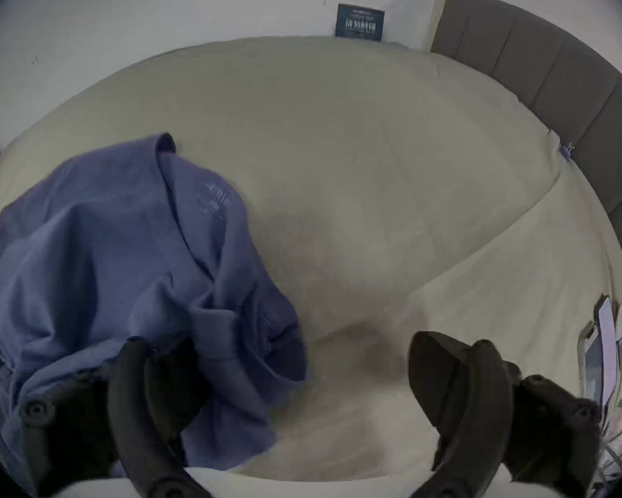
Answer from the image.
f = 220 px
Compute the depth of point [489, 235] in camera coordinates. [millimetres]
138
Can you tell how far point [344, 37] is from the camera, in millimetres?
531
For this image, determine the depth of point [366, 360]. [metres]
0.102
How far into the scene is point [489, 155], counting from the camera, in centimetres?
18.6
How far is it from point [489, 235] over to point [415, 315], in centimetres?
9.8
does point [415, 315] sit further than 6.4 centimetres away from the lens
yes
